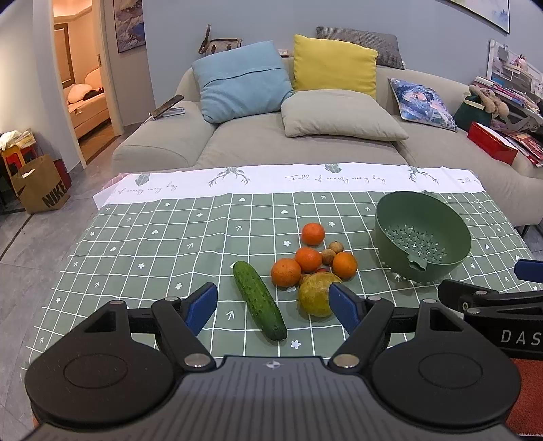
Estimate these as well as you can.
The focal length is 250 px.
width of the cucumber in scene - 4cm
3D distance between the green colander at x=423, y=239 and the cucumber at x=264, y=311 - 36cm
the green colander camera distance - 46cm
